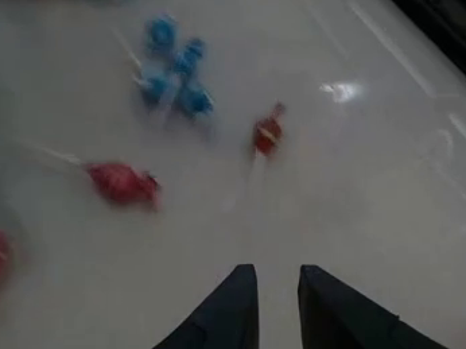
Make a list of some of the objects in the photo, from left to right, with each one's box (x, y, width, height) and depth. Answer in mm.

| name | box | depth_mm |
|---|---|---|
| red lollipop | [85, 162, 74, 44] | 240 |
| blue wrapped candy | [137, 67, 38, 38] | 284 |
| blue wrapped candy | [147, 15, 29, 40] | 313 |
| blue wrapped candy | [172, 38, 33, 40] | 299 |
| blue wrapped candy | [176, 81, 37, 38] | 283 |
| orange object | [253, 102, 33, 53] | 280 |

